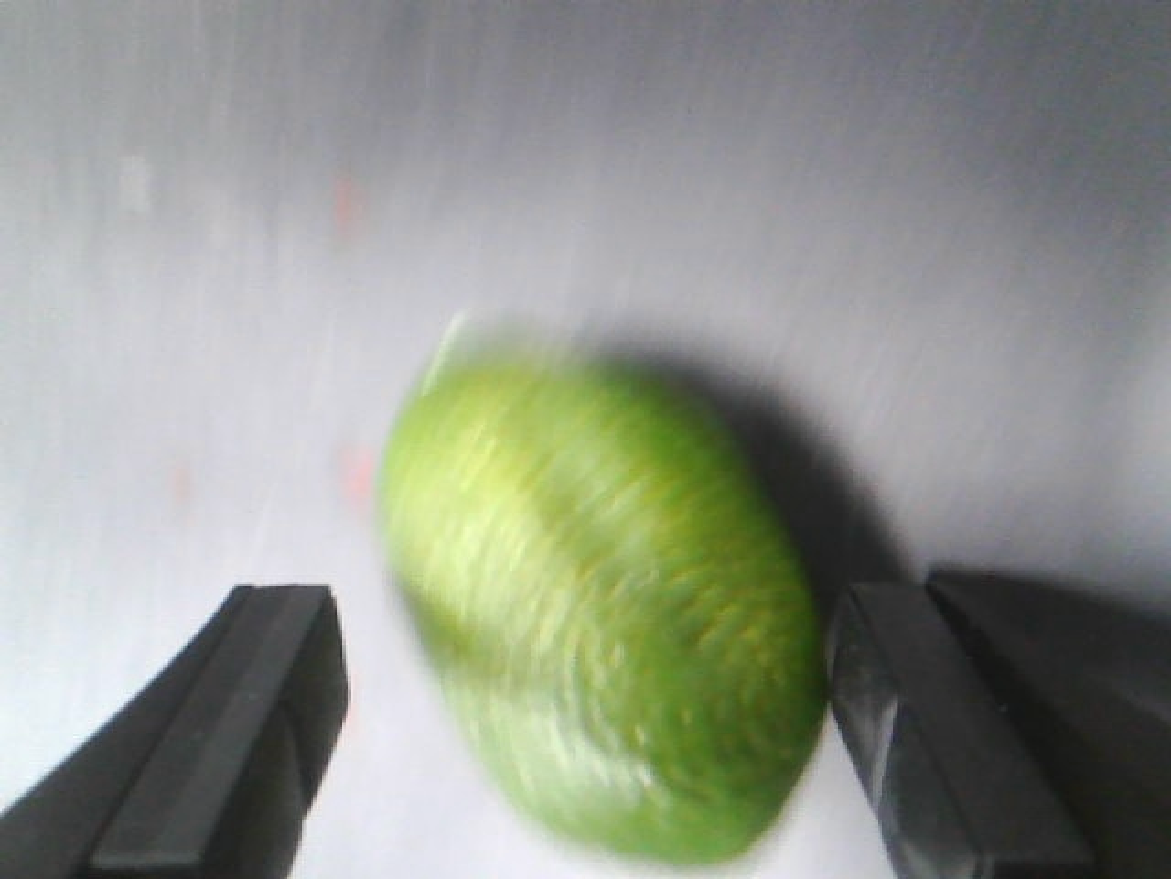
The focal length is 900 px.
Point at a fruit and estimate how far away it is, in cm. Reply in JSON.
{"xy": [595, 566], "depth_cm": 11.0}
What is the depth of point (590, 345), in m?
0.135
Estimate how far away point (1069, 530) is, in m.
0.101
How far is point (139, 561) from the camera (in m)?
0.205
